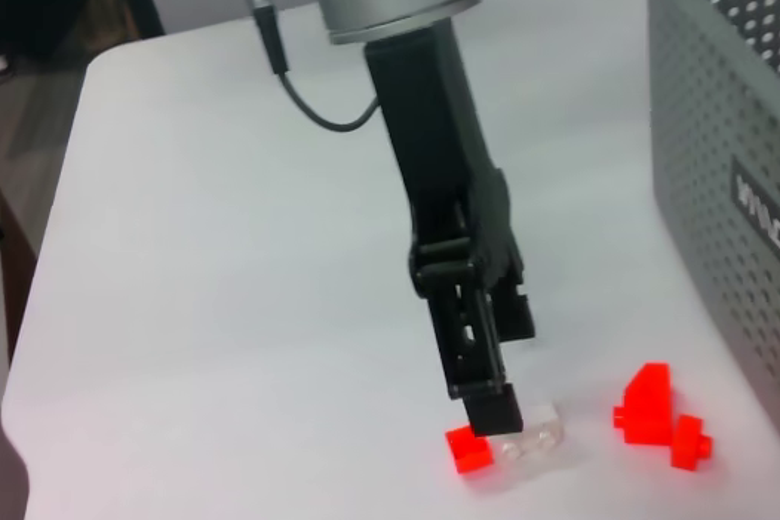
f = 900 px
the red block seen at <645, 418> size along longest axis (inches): 1.3
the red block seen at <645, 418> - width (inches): 0.7
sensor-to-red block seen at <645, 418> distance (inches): 14.5
